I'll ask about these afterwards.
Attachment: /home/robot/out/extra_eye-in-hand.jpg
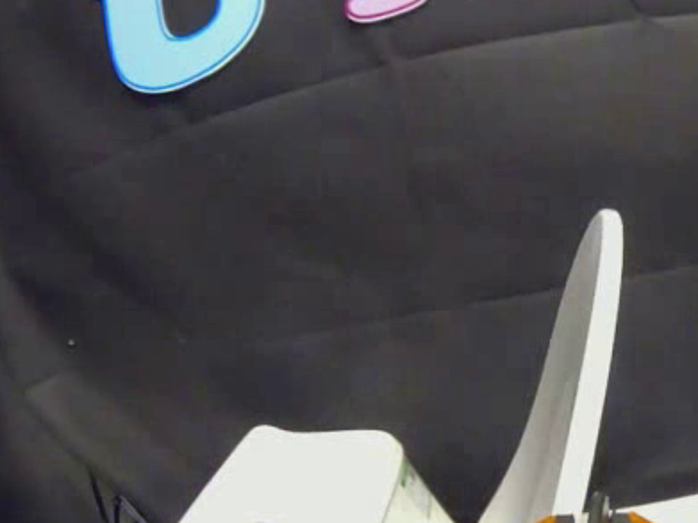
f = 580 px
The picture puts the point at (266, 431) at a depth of 26.5 in.
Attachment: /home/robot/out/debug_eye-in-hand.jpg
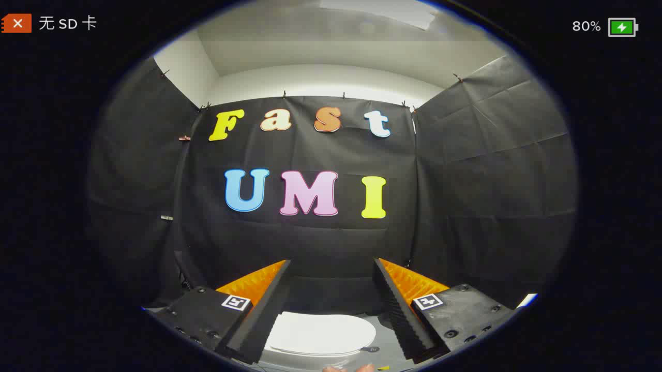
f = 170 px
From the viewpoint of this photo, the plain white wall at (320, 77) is 58.5 in away.
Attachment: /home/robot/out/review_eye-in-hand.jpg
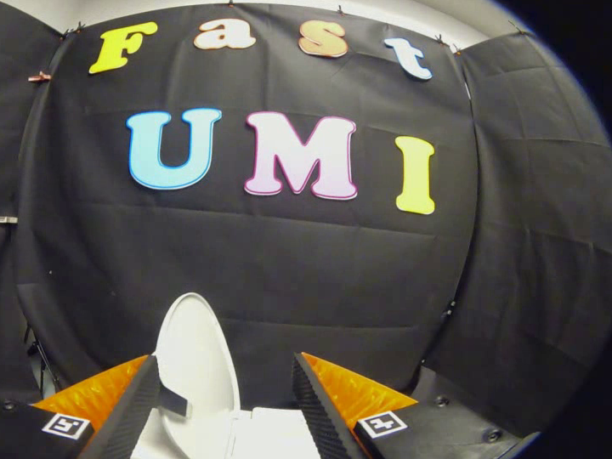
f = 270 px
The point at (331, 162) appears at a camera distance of 35.8 in.
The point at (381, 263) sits 37.7 in from the camera.
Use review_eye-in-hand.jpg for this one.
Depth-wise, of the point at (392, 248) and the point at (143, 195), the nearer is the point at (143, 195).
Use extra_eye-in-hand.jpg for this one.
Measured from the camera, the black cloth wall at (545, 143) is 29.1 in away.
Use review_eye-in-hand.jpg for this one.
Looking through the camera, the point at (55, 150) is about 27.8 in away.
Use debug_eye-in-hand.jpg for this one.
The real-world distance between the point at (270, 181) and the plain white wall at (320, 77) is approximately 59.1 in.
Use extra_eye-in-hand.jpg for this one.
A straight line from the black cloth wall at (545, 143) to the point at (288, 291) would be 19.1 in long.
